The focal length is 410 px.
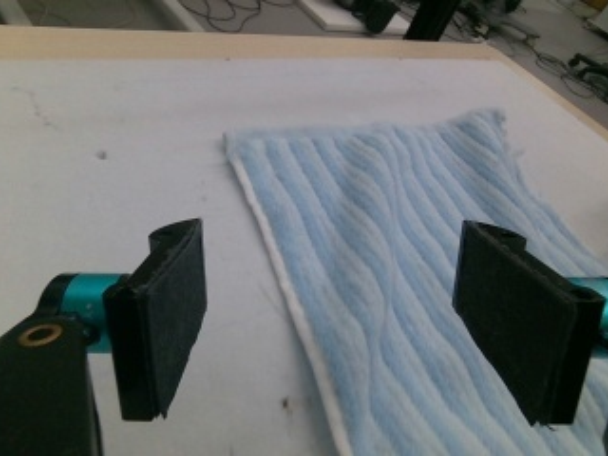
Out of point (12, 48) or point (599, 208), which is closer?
point (12, 48)

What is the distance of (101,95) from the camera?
24.2 centimetres

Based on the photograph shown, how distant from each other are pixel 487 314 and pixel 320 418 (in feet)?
0.31

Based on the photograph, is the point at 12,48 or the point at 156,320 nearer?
the point at 156,320

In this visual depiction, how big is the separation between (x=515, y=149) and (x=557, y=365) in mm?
375

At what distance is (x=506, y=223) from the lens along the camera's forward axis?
0.987ft

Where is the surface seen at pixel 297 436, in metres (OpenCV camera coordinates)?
(-0.003, 0.077, 0.153)

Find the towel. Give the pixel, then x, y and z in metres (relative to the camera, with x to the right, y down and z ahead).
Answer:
(382, 257), at (0.044, 0.016, 0.230)

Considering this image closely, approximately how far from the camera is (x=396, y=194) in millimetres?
275

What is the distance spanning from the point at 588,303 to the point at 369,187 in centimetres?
20.7

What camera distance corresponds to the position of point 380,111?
34.9 cm

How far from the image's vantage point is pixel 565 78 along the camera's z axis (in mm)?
2776

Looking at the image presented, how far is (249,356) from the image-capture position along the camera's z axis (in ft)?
0.55

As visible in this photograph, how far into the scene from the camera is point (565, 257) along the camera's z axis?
29.8 cm

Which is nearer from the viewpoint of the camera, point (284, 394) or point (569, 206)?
point (284, 394)

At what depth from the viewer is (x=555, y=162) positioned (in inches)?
15.87

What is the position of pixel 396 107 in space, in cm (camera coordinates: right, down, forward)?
(8.1, -10.6, 36.4)

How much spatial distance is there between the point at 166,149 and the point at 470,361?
0.20 meters
